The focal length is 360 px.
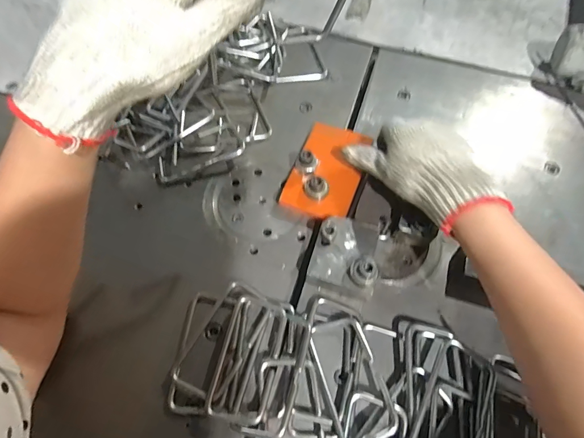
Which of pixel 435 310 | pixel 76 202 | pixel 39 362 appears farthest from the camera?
pixel 435 310

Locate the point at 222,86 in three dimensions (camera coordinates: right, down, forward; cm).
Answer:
(-9.3, -17.8, 48.9)

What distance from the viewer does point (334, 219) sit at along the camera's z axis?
0.372 m

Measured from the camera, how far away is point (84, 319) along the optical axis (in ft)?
1.138

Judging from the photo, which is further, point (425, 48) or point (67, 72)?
point (425, 48)

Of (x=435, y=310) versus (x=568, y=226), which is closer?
(x=435, y=310)

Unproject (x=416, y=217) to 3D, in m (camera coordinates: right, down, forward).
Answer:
(0.125, -0.002, 0.368)

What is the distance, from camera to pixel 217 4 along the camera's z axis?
0.695 ft

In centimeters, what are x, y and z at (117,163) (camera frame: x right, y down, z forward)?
(-21.3, -6.9, 44.6)

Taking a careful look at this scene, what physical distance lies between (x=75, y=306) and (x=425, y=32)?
0.598 metres

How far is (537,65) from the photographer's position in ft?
1.758

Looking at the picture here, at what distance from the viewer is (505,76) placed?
0.524 m

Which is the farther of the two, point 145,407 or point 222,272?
point 222,272

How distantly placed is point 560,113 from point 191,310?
52.5cm

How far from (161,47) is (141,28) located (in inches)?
0.50

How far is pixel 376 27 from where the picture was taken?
0.569 m

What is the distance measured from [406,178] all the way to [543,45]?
41.8 centimetres

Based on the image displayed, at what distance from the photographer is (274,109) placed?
48.0 centimetres

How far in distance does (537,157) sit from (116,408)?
1.758ft

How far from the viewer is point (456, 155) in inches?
13.08

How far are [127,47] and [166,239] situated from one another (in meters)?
0.231

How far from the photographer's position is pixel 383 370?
33.6 centimetres

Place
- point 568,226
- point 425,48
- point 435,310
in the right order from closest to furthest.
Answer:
point 435,310 < point 568,226 < point 425,48
